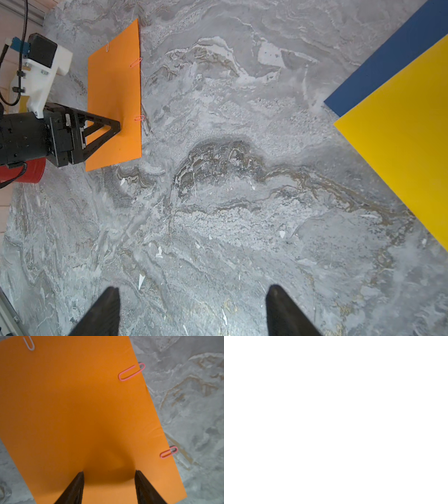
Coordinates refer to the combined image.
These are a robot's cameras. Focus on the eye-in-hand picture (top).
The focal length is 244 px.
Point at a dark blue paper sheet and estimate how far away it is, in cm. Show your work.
Position in the image: (426, 29)
Opposite edges: (424, 3), (447, 33)
Size in the image = √((447 - 424)² + (33 - 3)²) = 38 px
Real size ≈ 2.7 cm
Distance = focal length × real size / size in the image = 244 × 2.7 / 38 = 17.3 cm
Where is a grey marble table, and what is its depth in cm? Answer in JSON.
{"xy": [237, 211], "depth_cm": 25.2}
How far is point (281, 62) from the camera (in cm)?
24.1
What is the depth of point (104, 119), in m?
0.344
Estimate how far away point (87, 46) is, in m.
0.501
